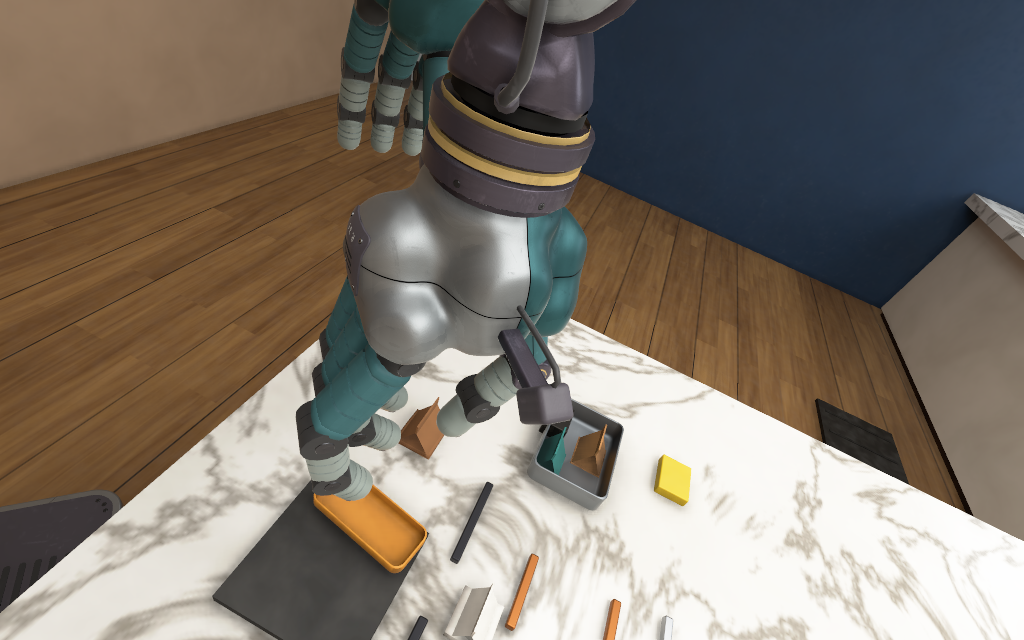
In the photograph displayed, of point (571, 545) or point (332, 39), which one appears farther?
point (332, 39)

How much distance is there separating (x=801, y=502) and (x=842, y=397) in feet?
7.67

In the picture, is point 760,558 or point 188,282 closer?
point 760,558

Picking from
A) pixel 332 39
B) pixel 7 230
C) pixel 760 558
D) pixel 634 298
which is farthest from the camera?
pixel 332 39

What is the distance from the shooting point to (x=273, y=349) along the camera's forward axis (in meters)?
1.76

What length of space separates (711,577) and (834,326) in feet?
10.58

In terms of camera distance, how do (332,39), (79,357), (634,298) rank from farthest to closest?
(332,39) > (634,298) > (79,357)

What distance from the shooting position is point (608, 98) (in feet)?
11.36

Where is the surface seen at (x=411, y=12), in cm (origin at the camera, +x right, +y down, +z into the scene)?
(-6.8, -20.7, 31.9)

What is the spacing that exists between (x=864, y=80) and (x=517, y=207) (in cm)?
370.2

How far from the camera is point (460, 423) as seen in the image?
1.343ft

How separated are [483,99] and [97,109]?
2808 millimetres

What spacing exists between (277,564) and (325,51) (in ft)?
12.02

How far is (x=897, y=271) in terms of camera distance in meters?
3.40

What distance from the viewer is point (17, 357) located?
146.6 cm

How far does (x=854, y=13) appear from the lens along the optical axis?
9.007ft

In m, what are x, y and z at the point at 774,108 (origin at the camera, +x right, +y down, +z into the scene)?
(1.736, -1.398, 3.133)

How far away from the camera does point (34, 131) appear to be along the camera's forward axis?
77.01 inches

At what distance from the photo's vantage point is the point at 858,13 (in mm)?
2739

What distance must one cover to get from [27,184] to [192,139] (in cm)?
78.2

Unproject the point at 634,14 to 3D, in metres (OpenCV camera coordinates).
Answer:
(0.809, -2.017, 3.127)

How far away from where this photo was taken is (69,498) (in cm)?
100.4

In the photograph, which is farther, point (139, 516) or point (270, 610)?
point (139, 516)
